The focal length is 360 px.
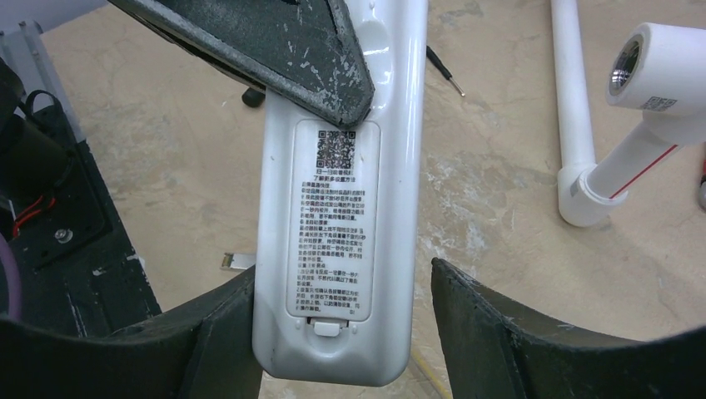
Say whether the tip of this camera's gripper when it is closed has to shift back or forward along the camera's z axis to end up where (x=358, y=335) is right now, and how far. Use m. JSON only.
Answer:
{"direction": "back", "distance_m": 0.046}

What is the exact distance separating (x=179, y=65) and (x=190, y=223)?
22.0 cm

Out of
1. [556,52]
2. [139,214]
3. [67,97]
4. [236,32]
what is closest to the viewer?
[236,32]

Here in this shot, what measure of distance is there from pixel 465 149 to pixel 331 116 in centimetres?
26.9

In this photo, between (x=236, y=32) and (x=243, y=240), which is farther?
(x=243, y=240)

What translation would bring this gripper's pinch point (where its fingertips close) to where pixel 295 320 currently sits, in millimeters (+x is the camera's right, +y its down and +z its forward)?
(-17, 7, -45)

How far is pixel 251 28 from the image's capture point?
0.312ft

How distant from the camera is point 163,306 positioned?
293 mm

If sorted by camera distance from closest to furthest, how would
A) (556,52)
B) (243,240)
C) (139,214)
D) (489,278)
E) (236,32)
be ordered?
(236,32) < (489,278) < (243,240) < (139,214) < (556,52)

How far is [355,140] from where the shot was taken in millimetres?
100

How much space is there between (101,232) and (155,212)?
49mm

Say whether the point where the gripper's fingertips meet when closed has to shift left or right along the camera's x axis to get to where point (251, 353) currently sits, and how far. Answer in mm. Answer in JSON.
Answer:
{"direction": "left", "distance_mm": 30}

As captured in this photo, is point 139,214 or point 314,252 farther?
point 139,214

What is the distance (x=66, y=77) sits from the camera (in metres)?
0.436

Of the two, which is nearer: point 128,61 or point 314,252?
point 314,252

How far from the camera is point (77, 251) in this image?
0.324m

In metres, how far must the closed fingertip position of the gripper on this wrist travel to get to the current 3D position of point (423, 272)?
0.154

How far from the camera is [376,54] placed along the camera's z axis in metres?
0.101

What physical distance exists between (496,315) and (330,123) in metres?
0.065

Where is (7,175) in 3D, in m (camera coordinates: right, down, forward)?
(-0.307, -0.025, 0.312)

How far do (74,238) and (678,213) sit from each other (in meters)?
0.524

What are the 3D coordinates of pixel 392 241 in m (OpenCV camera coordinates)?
(0.009, 0.010, 0.102)

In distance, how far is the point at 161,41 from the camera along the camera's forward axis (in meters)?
0.454

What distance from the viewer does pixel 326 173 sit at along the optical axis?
10.2 cm

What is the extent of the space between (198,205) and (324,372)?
0.275 meters

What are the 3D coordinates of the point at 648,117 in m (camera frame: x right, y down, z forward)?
(0.151, -0.045, 0.187)

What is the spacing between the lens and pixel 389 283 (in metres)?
0.102
